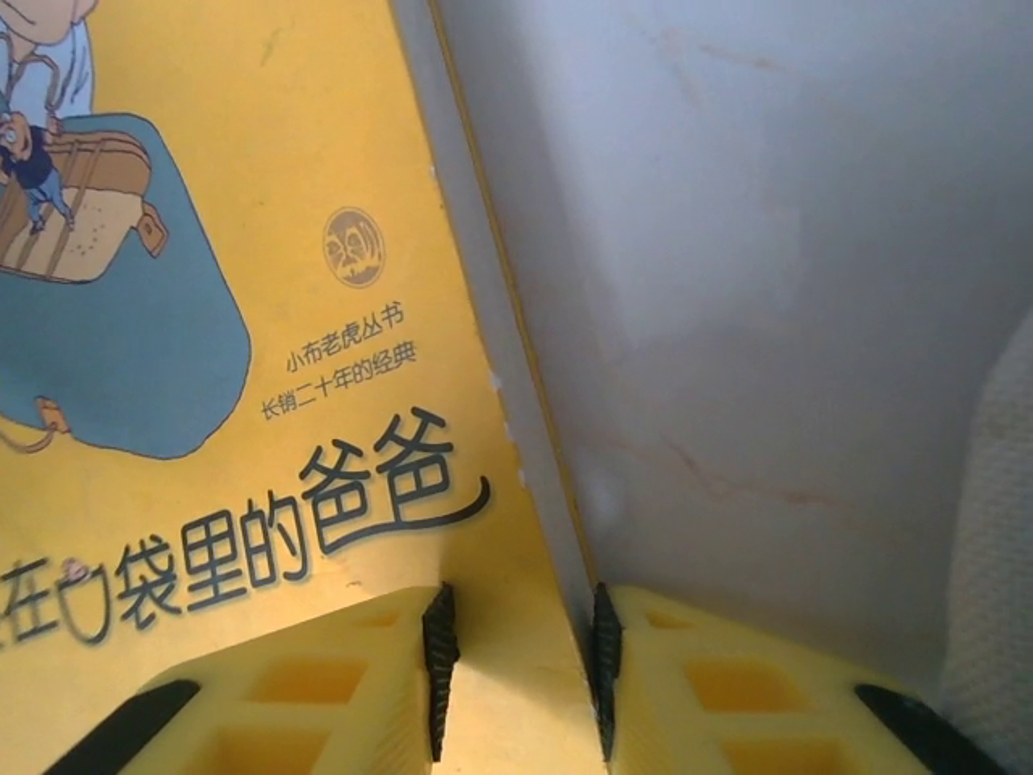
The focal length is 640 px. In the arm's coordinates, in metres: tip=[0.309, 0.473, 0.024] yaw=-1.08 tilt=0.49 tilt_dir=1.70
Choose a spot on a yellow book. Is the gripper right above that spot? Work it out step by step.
Yellow book: pixel (275, 418)
Spot straight below the gripper: (522, 614)
Error right in the picture: about -0.038 m
Error up in the picture: about 0.027 m
Picture right, in the arm's axes = (cos(yaw), sin(yaw)) = (cos(-1.08), sin(-1.08)) = (0.471, -0.882)
Picture up, in the arm's axes = (-sin(yaw), cos(yaw)) = (0.882, 0.471)
Move = error right * picture right + error up * picture up = -0.038 * (0.471, -0.882) + 0.027 * (0.882, 0.471) = (0.006, 0.046) m
New position = tip + move = (0.309, 0.473) + (0.006, 0.046) = (0.315, 0.519) m
Length of the move = sqrt(0.006^2 + 0.046^2) = 0.046 m
Lined up (within 0.02 m)? 0.046 >= 0.02, so no
